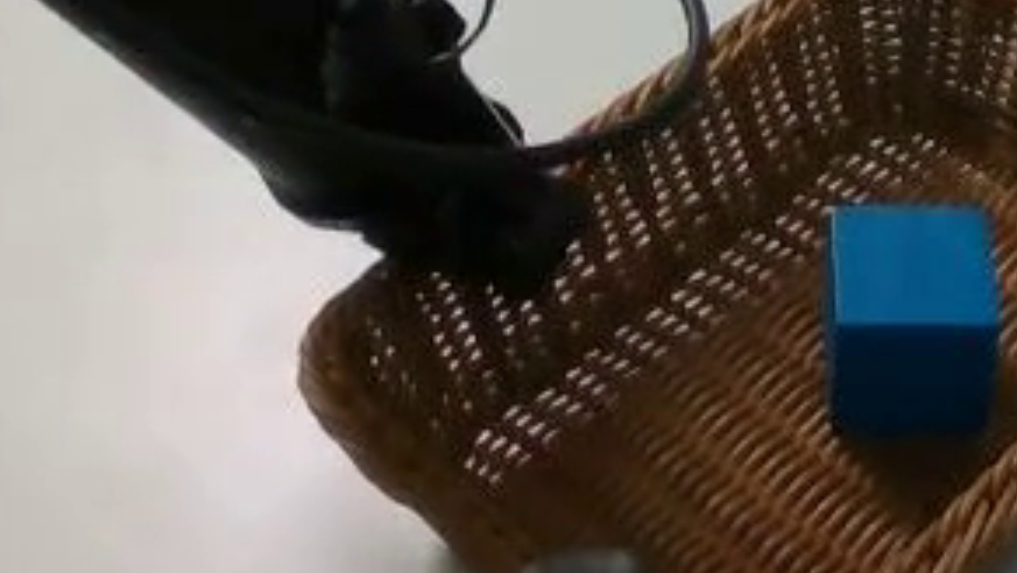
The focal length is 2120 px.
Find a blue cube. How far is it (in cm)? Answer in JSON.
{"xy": [913, 319], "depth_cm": 63.7}
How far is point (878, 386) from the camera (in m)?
0.65
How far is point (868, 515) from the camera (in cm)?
64.9
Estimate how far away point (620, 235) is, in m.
0.71
